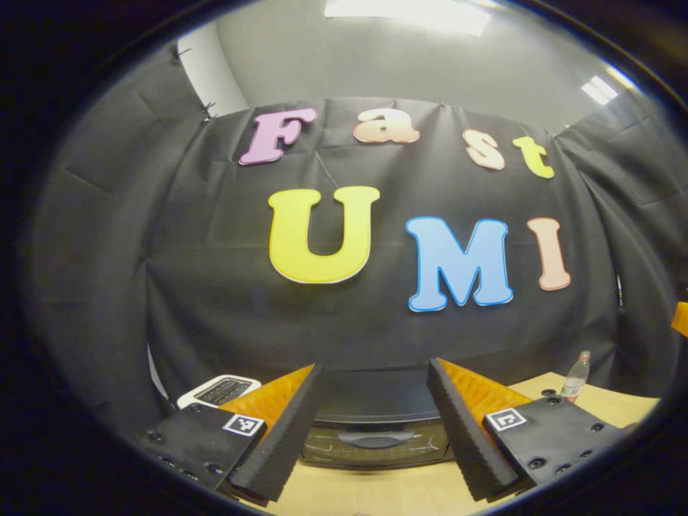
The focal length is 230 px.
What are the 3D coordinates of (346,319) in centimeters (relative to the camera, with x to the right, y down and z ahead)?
(0.5, 19.6, 61.8)

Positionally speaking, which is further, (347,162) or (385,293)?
(347,162)

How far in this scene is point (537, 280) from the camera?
0.602 meters

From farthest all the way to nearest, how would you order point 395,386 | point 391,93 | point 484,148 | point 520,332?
point 391,93 → point 484,148 → point 520,332 → point 395,386

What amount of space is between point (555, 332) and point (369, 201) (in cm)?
89.2

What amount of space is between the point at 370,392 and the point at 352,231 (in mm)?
494

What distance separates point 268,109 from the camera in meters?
0.902

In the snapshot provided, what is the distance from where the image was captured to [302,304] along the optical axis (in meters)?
0.628

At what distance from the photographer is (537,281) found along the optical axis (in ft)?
1.972

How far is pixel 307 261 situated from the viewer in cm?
65.1

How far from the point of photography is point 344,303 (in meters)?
0.627

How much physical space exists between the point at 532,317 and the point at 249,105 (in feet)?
9.930

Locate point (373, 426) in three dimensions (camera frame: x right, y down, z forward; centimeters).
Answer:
(3.6, 29.3, 26.0)

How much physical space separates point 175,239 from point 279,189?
450mm

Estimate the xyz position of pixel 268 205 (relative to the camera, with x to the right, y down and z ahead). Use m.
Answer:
(-0.253, -0.197, 0.714)

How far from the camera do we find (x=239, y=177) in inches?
30.10

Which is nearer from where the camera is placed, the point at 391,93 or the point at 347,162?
the point at 347,162

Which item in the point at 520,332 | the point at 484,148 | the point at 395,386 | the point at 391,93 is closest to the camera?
the point at 395,386

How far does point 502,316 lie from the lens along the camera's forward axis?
0.584 metres

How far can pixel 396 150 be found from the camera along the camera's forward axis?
2.503 feet

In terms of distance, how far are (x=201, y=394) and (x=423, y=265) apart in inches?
27.67

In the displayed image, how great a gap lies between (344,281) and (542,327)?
0.740 metres
